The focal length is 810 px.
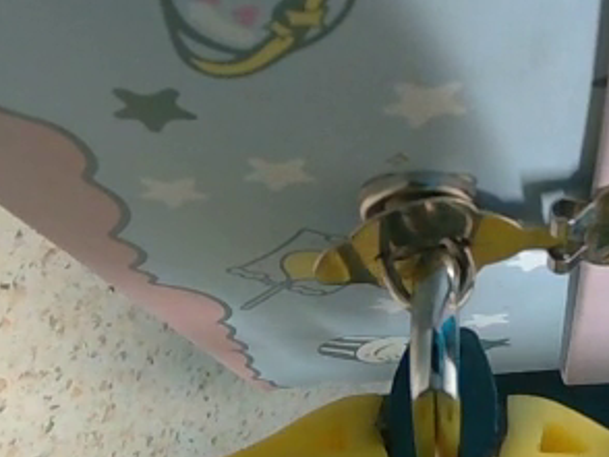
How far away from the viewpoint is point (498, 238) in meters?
0.08

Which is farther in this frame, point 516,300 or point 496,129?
point 516,300

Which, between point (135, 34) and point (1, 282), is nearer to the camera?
point (135, 34)

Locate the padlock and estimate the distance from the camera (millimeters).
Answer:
(477,427), 74 millimeters

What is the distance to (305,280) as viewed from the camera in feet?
0.34

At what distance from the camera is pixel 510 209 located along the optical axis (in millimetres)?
80

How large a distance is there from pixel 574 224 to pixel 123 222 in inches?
1.88

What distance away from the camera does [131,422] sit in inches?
8.55

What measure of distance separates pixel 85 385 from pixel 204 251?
0.361 feet

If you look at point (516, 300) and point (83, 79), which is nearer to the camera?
point (83, 79)

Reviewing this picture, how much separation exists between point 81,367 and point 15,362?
0.071 feet

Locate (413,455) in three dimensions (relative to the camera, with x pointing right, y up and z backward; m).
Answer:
(0.010, -0.021, -0.076)

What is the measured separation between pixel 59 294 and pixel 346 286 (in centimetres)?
9.1

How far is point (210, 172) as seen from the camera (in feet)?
0.26

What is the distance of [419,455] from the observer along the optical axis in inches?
2.88

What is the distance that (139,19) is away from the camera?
0.06 metres

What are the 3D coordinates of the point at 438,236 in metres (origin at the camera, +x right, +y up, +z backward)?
(0.013, -0.001, -0.077)

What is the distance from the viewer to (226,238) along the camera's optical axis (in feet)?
0.30
